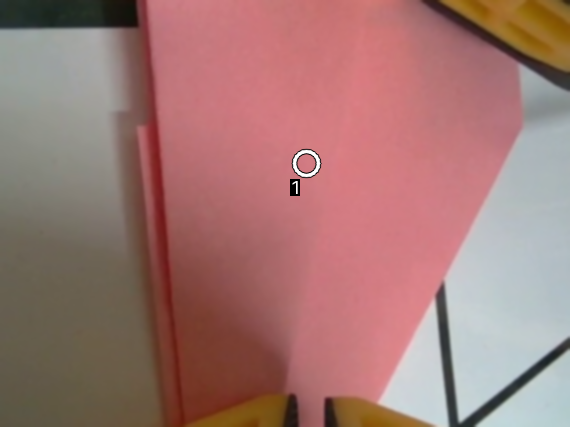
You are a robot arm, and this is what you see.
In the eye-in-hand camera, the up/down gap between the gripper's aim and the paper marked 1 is 3.7 cm up.
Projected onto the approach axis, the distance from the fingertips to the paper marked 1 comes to 2.6 cm.
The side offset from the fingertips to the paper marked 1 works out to 0.1 cm left.
